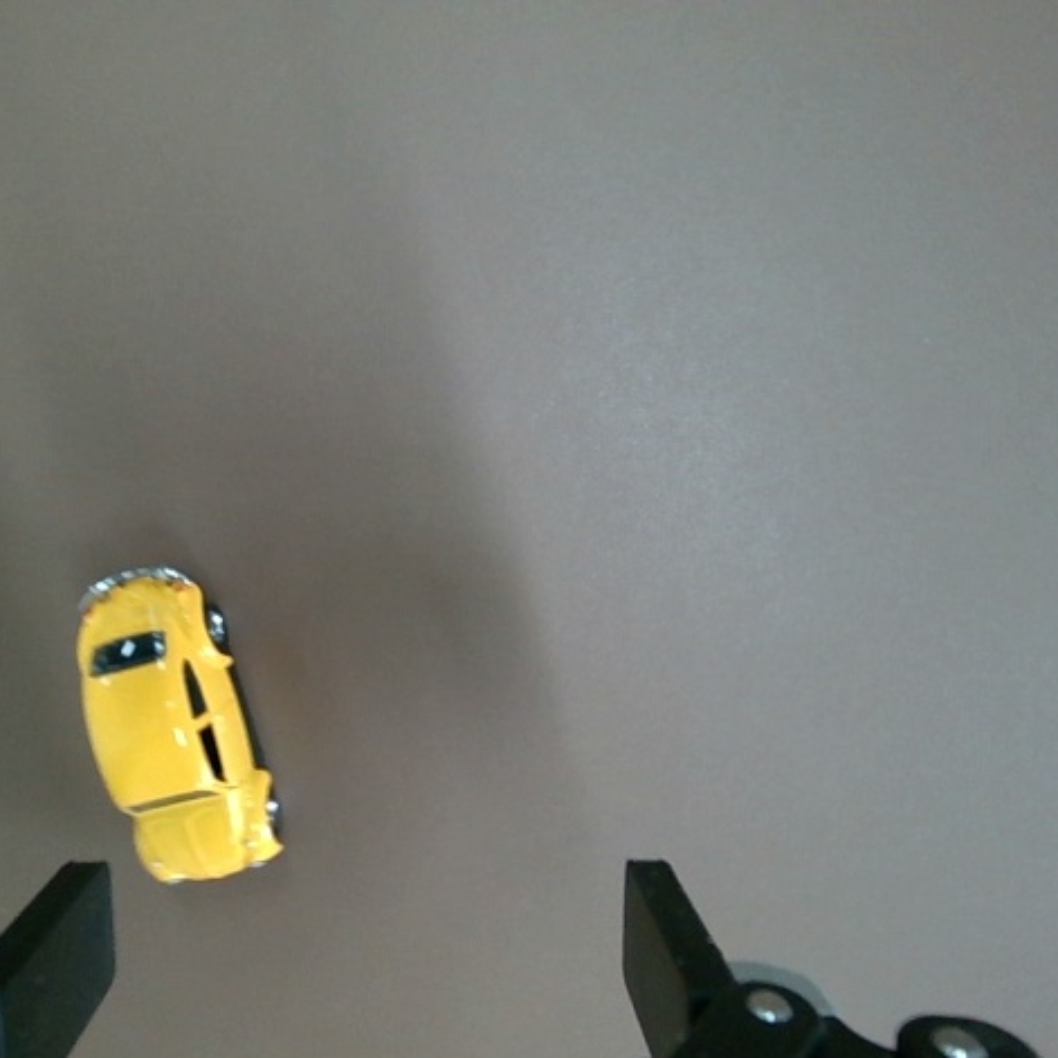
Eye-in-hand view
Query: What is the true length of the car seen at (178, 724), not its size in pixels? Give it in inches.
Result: about 4.2 inches
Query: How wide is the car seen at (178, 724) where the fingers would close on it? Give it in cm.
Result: about 5.0 centimeters
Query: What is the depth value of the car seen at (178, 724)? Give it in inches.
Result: about 10.8 inches
